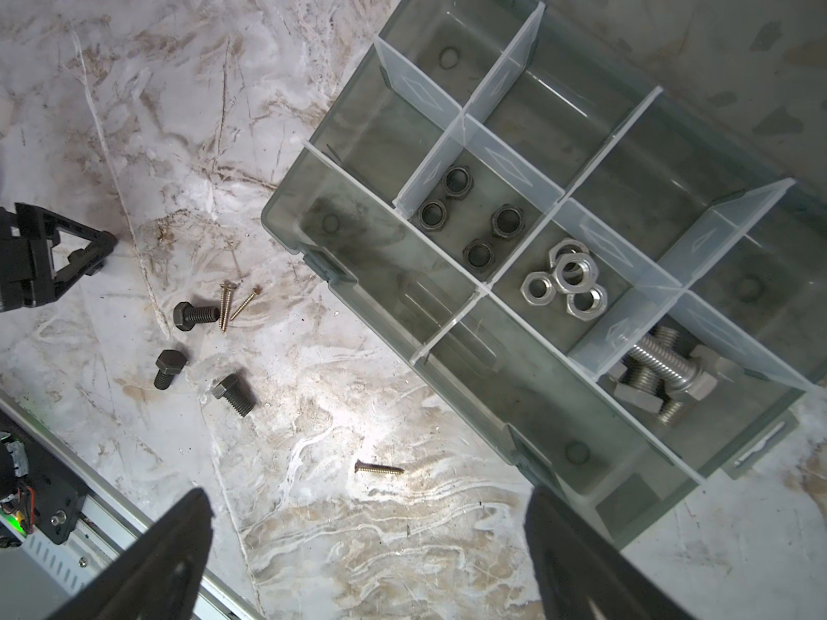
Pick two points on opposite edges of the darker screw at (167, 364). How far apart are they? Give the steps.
Actual size ≈ 3.7 cm
Opposite edges: (153, 384), (179, 351)
Apparent size = √((179 - 153)² + (384 - 351)²) = 42 px
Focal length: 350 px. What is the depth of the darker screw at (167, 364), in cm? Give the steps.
Distance = focal length × actual size / apparent size = 350 × 3.7 / 42 = 30.8 cm
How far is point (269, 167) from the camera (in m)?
0.295
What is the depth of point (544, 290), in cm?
24.1
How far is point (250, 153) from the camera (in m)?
0.298
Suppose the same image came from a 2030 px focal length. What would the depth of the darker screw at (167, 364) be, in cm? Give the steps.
Distance = focal length × actual size / apparent size = 2030 × 3.7 / 42 = 178.8 cm
